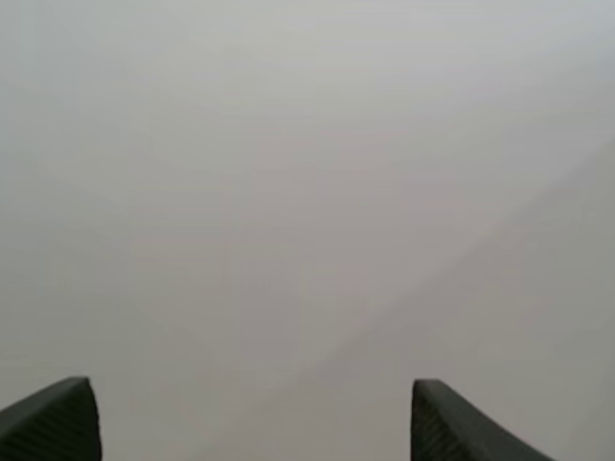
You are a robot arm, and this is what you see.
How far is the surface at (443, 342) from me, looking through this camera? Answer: Approx. 41.5 centimetres.
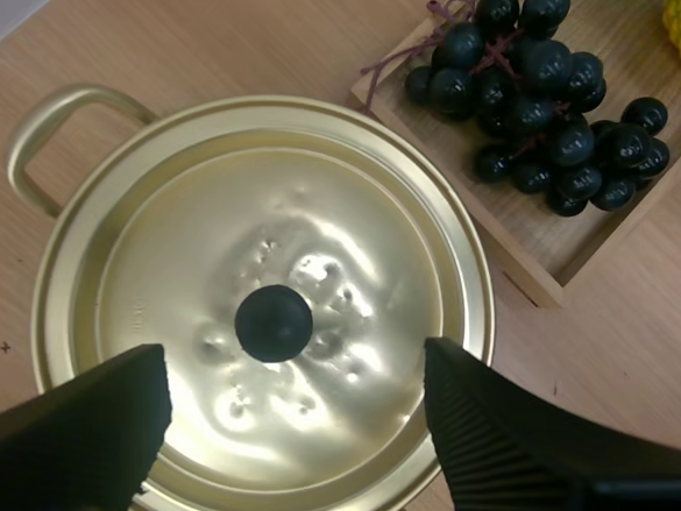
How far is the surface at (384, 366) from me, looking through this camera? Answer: Approx. 17.4 centimetres.
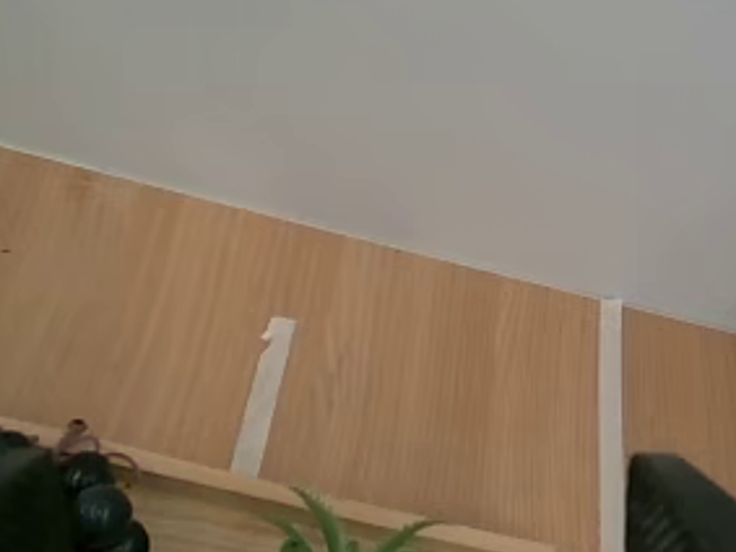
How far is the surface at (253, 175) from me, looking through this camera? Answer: Approx. 50.0 centimetres.
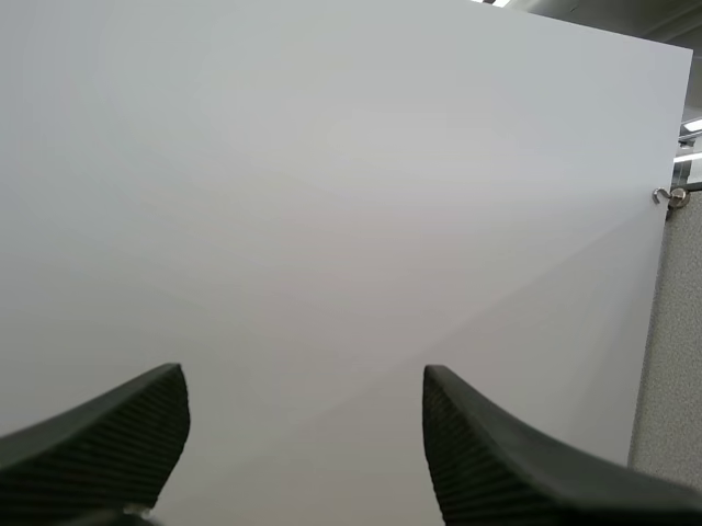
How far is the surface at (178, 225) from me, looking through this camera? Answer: Approx. 36.1 centimetres.
